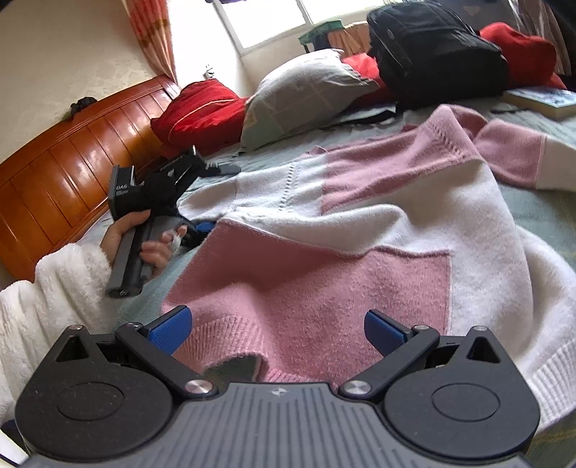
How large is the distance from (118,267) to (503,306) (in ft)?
1.18

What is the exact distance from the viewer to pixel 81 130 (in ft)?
3.26

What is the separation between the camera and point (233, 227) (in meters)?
0.24

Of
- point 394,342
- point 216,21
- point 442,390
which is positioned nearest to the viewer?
point 442,390

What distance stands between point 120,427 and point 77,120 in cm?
153.0

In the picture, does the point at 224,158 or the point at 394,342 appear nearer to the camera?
the point at 394,342

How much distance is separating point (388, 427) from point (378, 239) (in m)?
0.21

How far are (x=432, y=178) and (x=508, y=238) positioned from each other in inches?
4.44

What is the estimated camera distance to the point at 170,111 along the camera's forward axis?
1121 mm

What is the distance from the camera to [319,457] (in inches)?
1.42

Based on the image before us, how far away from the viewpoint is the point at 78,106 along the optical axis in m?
0.96

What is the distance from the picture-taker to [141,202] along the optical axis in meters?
0.30

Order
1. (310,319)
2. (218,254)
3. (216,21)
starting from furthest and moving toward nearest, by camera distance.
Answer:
1. (216,21)
2. (218,254)
3. (310,319)

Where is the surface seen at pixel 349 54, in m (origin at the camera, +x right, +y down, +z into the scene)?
(0.480, -1.313, 1.429)

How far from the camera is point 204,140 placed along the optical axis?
1.00 m

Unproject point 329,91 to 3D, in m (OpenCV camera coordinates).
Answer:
(0.140, -0.424, 0.634)

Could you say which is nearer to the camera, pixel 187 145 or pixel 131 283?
pixel 131 283

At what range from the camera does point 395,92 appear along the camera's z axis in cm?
54.9

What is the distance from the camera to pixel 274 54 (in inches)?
84.59

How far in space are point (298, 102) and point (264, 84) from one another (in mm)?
276

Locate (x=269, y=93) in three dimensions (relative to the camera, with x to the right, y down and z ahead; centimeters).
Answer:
(-3.0, -49.0, 75.6)

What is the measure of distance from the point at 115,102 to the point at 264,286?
155.8cm

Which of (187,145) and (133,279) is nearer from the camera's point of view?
(133,279)
